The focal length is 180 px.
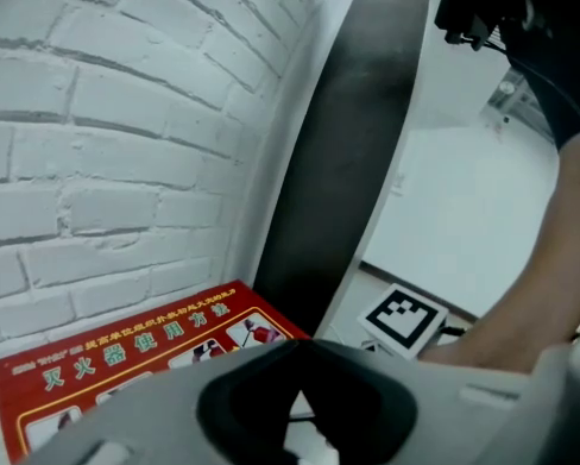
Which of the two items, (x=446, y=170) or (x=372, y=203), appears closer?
(x=372, y=203)

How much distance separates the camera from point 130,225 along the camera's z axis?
0.627ft

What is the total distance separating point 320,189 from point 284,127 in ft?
0.49

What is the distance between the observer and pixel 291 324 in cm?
24.5

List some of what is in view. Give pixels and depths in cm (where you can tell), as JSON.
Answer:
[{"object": "white brick wall", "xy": [83, 164]}, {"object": "dark pillar", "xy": [357, 129], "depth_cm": 32.0}]

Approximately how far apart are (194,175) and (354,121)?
310 millimetres

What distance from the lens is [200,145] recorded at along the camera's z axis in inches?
9.43

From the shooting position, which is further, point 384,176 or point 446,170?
point 446,170

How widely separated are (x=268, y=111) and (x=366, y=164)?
8.33 inches

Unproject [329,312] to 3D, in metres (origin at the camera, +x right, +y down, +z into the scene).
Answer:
(0.093, 0.184, 0.386)

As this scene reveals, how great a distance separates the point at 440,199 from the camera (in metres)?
2.73

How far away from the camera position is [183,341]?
16.7 centimetres

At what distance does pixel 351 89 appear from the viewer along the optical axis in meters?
0.32

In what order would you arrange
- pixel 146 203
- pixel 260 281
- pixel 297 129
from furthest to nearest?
pixel 260 281 → pixel 297 129 → pixel 146 203

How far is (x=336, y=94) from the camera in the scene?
1.096ft

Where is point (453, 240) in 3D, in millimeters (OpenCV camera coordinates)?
(2644, 72, 2321)

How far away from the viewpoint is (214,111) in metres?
0.23

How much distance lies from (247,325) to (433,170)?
3944mm
